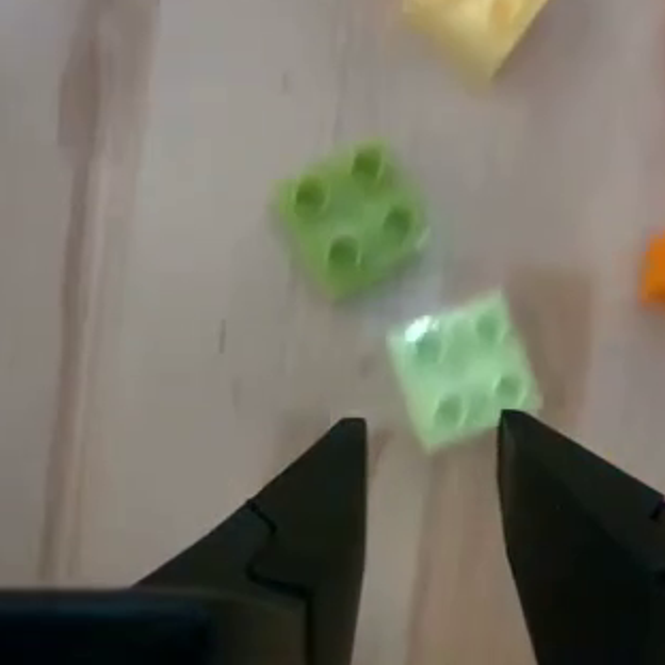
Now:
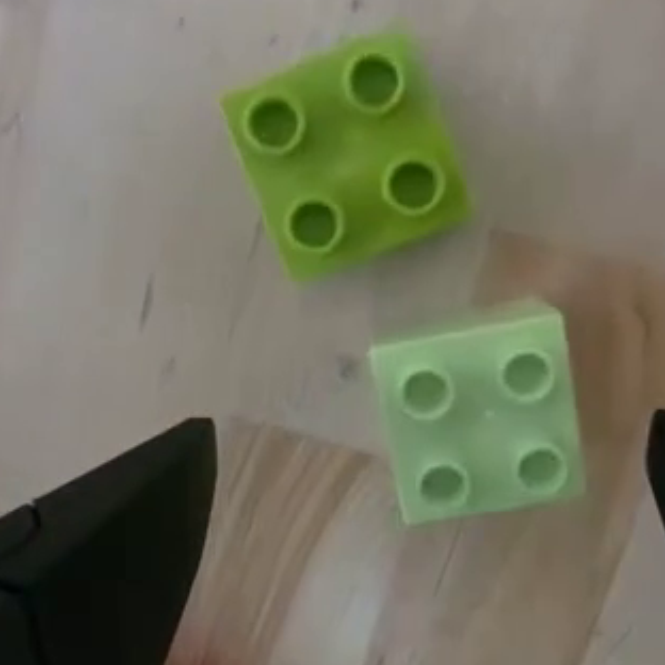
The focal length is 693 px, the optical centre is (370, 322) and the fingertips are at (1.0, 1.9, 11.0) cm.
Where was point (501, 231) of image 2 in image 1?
[452, 256]
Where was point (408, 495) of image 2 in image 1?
[427, 426]
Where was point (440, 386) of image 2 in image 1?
[438, 344]
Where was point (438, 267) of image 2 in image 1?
[416, 285]
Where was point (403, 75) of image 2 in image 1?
[384, 159]
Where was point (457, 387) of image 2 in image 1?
[449, 343]
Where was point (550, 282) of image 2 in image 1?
[489, 284]
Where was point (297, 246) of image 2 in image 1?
[334, 266]
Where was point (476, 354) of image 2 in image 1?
[456, 320]
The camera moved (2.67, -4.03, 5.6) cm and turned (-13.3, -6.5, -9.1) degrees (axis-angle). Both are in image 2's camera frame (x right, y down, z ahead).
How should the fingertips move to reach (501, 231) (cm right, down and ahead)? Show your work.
Same point in image 1: (452, 256)
Lens distortion: small
Without the rotation = (452, 256) rotated by (13.3, 6.5, 9.1) degrees = (563, 106)
Disparity in y = 106 - 231 = -125 px
Pixels from centre = 106 - 322 = -216 px
Depth = (focal length * move down - pixels from centre * move ahead) / disparity = (693 * (-4.03) - (-216) * 5.6) / (-125) = (-2792.79 - (-1209.6)) / (-125) = -1583.19 / (-125) = 12.7 cm
Right of the camera = (x - centre x) * depth / focal length = (501 - 370) * 12.7 / 693 = 2.4 cm
Down from the camera = (y - centre y) * depth / focal length = (231 - 322) * 12.7 / 693 = -1.7 cm
From the fingertips = (right, down, depth) - fingertips = (2.4, -1.7, 12.7) - (1.0, 1.9, 11.0) = (1.4, -3.6, 1.7) cm
Would closing now pinch that exact spot? no
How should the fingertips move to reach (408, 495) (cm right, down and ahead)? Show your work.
Same point in image 1: (427, 426)
Lens distortion: small
Without the rotation = (427, 426) rotated by (13.3, 6.5, 9.1) degrees = (502, 279)
Disparity in y = 279 - 495 = -216 px
Pixels from centre = 279 - 322 = -43 px
Depth = (focal length * move down - pixels from centre * move ahead) / disparity = (693 * (-4.03) - (-43) * 5.6) / (-216) = (-2792.79 - (-240.8)) / (-216) = -2551.99 / (-216) = 11.8 cm
Right of the camera = (x - centre x) * depth / focal length = (408 - 370) * 11.8 / 693 = 0.6 cm
Down from the camera = (y - centre y) * depth / focal length = (495 - 322) * 11.8 / 693 = 2.9 cm
From the fingertips = (right, down, depth) - fingertips = (0.6, 2.9, 11.8) - (1.0, 1.9, 11.0) = (-0.4, 1.0, 0.8) cm
Would closing now pinch that exact spot? maybe
